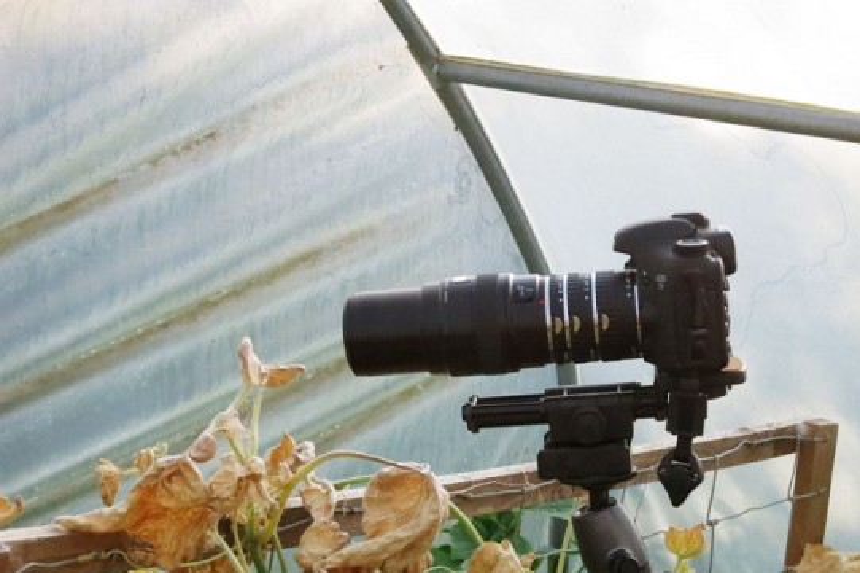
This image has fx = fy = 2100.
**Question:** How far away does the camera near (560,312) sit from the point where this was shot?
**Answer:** 1.580 m.

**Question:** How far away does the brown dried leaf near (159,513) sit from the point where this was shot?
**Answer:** 1.478 m.

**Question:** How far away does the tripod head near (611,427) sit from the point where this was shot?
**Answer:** 1.583 m.

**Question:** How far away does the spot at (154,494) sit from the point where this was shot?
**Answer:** 1.461 m.

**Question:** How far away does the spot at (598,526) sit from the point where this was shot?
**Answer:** 1.585 m.

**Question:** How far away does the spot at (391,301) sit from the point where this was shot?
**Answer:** 1.583 m.

